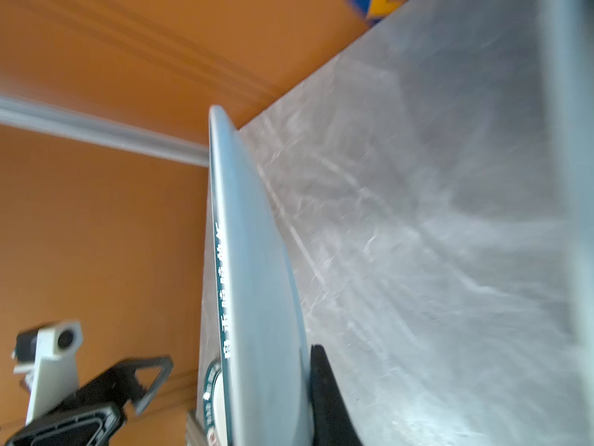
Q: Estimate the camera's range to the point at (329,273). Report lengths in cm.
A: 34.8 centimeters
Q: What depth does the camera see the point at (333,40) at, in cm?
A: 35.5 centimeters
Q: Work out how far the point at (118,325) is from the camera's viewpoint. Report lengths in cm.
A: 64.7 centimeters
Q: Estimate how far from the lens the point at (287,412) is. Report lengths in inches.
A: 2.8 inches
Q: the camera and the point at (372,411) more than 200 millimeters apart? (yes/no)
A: Yes
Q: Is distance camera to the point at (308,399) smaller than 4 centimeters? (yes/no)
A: No
